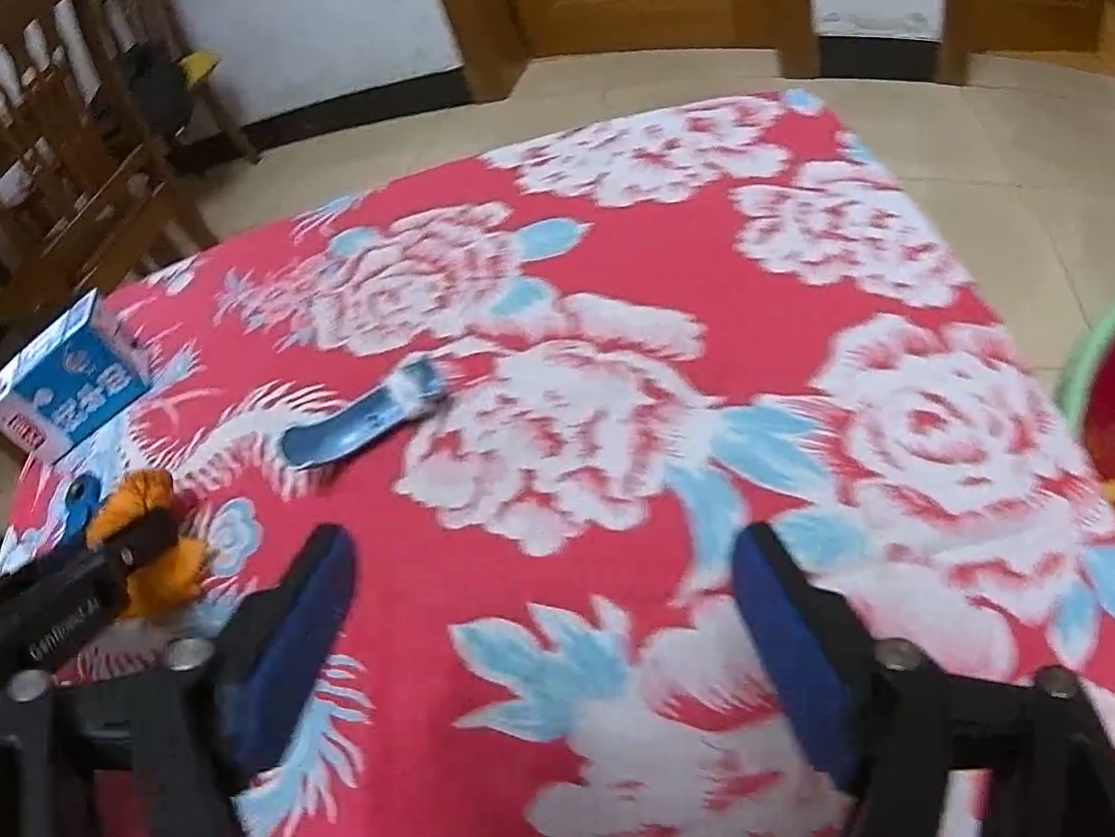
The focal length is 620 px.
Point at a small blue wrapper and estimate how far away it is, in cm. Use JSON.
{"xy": [364, 427], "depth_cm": 24.5}
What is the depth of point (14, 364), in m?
0.287
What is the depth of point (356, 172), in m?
1.648
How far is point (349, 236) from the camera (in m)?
0.361
